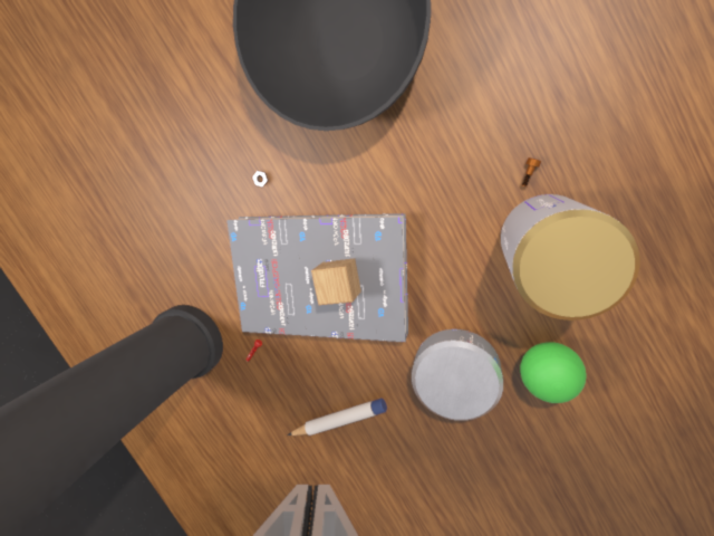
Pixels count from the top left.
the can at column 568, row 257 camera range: 25.4 cm
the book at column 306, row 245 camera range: 39.4 cm
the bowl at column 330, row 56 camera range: 36.0 cm
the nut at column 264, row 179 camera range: 40.5 cm
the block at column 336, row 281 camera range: 35.9 cm
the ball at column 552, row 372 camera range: 33.7 cm
